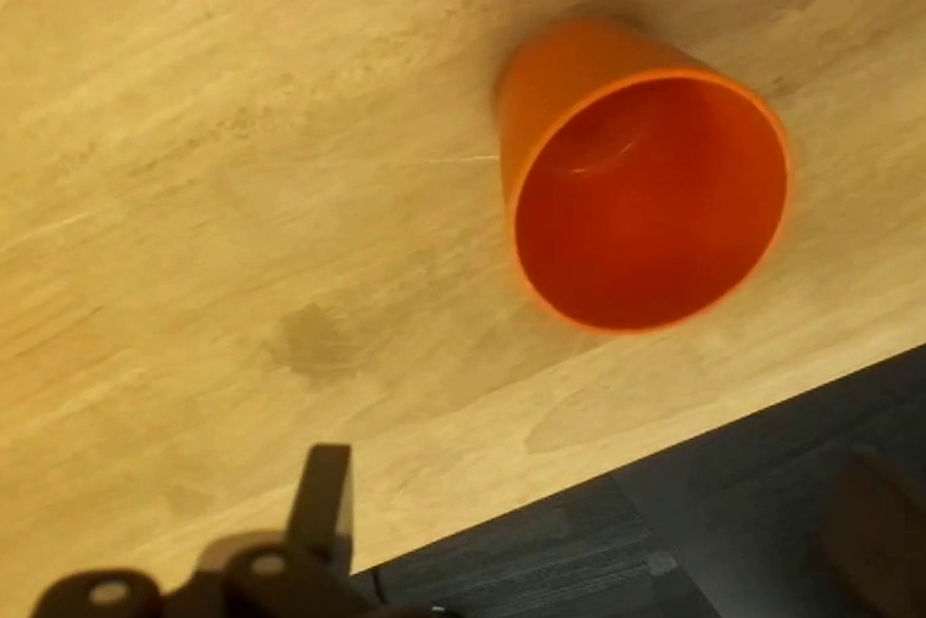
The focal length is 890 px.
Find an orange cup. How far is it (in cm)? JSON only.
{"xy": [641, 151], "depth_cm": 30.1}
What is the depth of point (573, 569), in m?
1.561
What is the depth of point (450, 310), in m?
0.346
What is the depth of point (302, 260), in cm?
32.7
